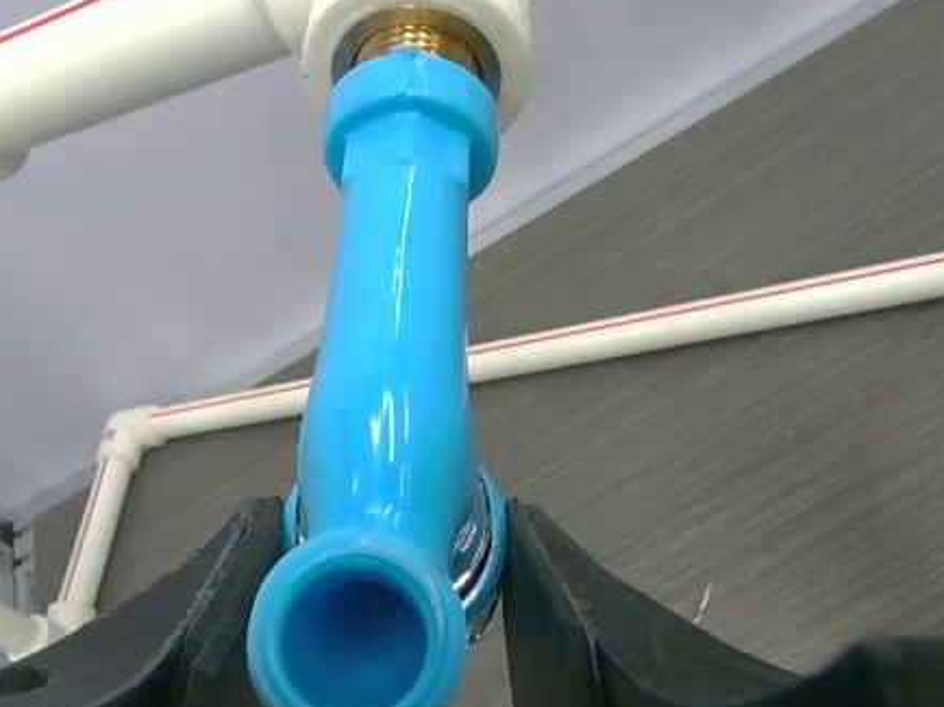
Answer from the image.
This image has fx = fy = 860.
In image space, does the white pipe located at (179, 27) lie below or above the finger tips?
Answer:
above
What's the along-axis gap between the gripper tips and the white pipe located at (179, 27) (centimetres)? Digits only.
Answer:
8.7
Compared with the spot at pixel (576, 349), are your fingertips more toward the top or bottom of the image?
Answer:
bottom
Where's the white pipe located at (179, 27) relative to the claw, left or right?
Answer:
left
